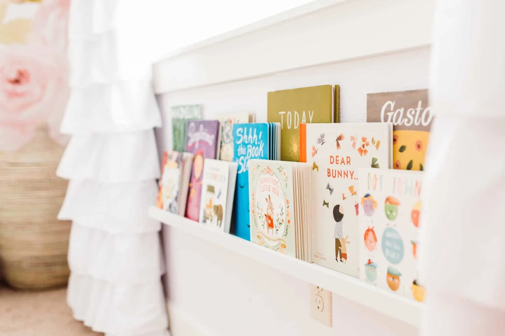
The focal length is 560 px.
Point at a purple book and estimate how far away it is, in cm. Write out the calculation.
Position in the image: (200, 152)
Endpoints: (192, 219), (206, 120)
Size in the image = sqrt((206 - 192)^2 + (219 - 120)^2) = 100 px
True size: about 25.0 cm
Distance from the camera = focal length * true size / size in the image = 560 * 25.0 / 100 = 140.0 cm
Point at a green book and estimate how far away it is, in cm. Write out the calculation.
Position in the image: (301, 114)
Endpoints: (280, 133), (337, 85)
Size in the image = sqrt((337 - 280)^2 + (133 - 85)^2) = 75 px
True size: about 14.8 cm
Distance from the camera = focal length * true size / size in the image = 560 * 14.8 / 75 = 110.5 cm
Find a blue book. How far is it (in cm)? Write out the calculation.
Position in the image: (244, 153)
Endpoints: (236, 234), (258, 123)
Size in the image = sqrt((258 - 236)^2 + (234 - 123)^2) = 113 px
True size: about 24.9 cm
Distance from the camera = focal length * true size / size in the image = 560 * 24.9 / 113 = 123.4 cm
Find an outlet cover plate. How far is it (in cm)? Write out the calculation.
Position in the image: (321, 305)
Endpoints: (316, 285), (327, 326)
Size in the image = sqrt((327 - 316)^2 + (326 - 285)^2) = 42 px
True size: about 8.2 cm
Distance from the camera = focal length * true size / size in the image = 560 * 8.2 / 42 = 109.3 cm
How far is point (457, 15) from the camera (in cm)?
65.9
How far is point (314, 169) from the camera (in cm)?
106.2
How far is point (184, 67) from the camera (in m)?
1.483
